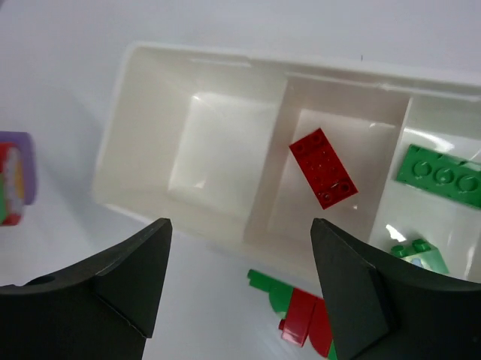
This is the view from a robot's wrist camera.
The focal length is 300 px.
Along the gripper's pointing direction, the green brick near x=445, y=175 lies ahead of the fingertips by 69 millimeters.
The white tray near x=194, y=154 lies roughly 191 millimeters from the fingertips.
Distance from the fingertips to the purple flower-printed brick near x=22, y=139: 208 millimeters.
To line the gripper up with the green brick near x=445, y=175, it needs to move 157 millimeters to the right.
